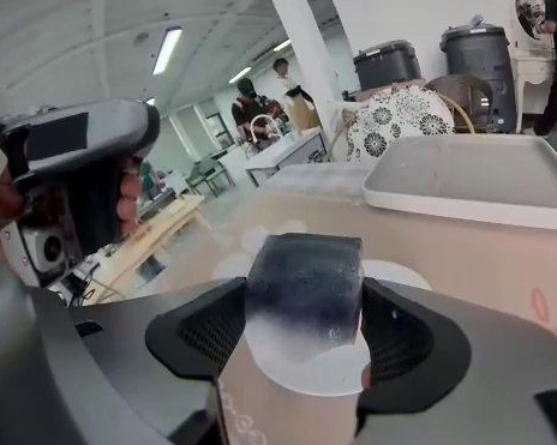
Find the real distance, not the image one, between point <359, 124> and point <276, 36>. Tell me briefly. Roughly 4.319 meters.
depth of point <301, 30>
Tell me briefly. Depth: 1.039 meters.
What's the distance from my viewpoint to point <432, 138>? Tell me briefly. 0.255 meters, roughly.
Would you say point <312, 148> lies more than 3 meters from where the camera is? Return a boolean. False
